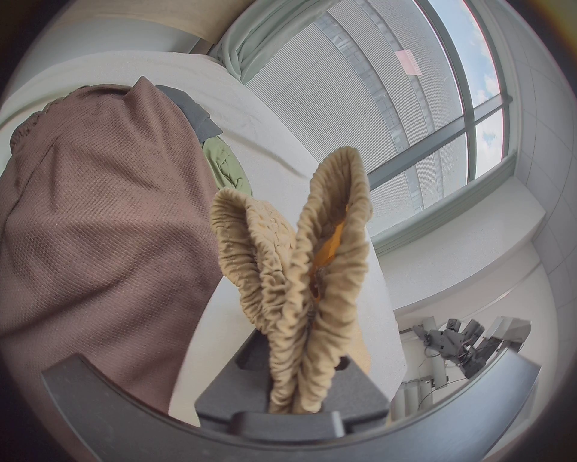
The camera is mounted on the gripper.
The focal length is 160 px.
- How far away from the viewer does the point at (316, 143) sit (inches)? Tell me briefly.
- Somewhere near 45.0 inches.
- distance from camera to the point at (269, 147) (inches)? Tell me briefly.
- Close to 18.2 inches.
- How far from the camera would you say the point at (190, 126) is (inches)? Tell me briefly.
- Depth: 6.3 inches.
- Which would the camera see as farther away: the point at (260, 106) or the point at (152, 266)? Answer in a sentence.
- The point at (260, 106) is the more distant one.
- how far away is the point at (421, 163) from the camera in this shot
Answer in inches. Tell me briefly.
- Depth: 44.1 inches.
- How far is the point at (408, 326) from me, looking through this camera (inches)? Answer in a sentence.
- The depth is 67.5 inches.
- Determine the distance from the point at (421, 163) to the point at (408, 326). Answer in inches. Tell me briefly.
- Best guess: 86.9 inches.
